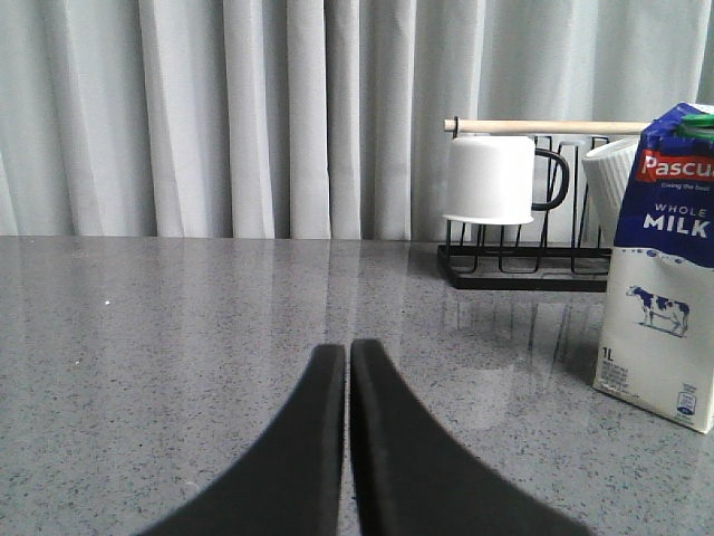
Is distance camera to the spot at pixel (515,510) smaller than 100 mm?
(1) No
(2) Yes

2

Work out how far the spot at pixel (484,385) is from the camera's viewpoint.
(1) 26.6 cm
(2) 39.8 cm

2

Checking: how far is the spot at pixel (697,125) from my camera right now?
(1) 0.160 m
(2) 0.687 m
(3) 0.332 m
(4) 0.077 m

3

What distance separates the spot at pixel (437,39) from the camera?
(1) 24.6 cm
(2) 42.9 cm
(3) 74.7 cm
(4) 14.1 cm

3

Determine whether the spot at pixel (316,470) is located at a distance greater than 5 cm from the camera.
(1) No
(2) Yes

2

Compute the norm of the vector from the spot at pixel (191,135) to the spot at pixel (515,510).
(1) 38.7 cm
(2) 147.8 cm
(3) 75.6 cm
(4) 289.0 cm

3

